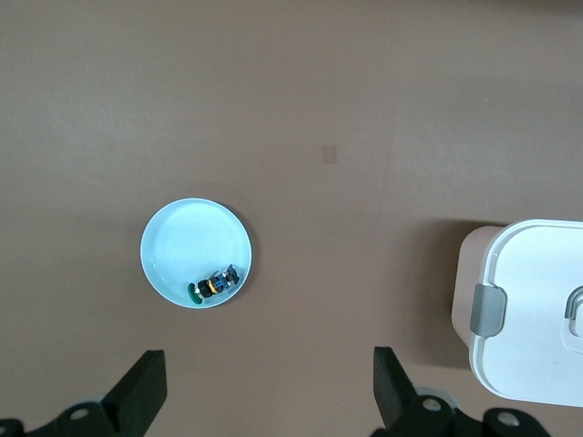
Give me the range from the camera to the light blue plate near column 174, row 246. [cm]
Depth: 59.2 cm.
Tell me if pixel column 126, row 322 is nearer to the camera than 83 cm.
Yes
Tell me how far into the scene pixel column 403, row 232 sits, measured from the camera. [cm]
Maybe 58.1 cm.
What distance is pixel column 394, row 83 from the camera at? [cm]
55.7 cm from the camera.
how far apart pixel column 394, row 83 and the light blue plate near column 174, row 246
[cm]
44.6 cm
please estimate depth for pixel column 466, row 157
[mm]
It's about 565 mm away.
